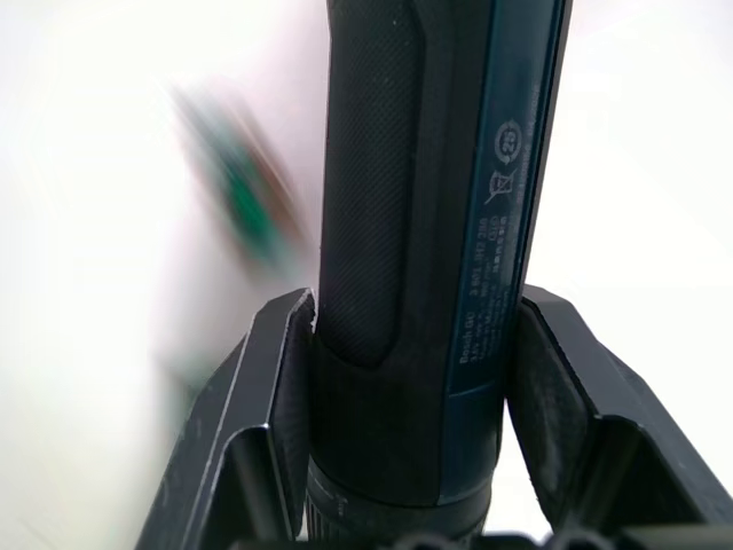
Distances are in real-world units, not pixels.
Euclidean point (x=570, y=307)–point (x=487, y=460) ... 31 millimetres
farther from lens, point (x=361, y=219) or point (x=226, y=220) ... point (x=226, y=220)
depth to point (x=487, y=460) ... 80 millimetres
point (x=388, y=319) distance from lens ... 69 millimetres
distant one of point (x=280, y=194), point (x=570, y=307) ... point (x=280, y=194)
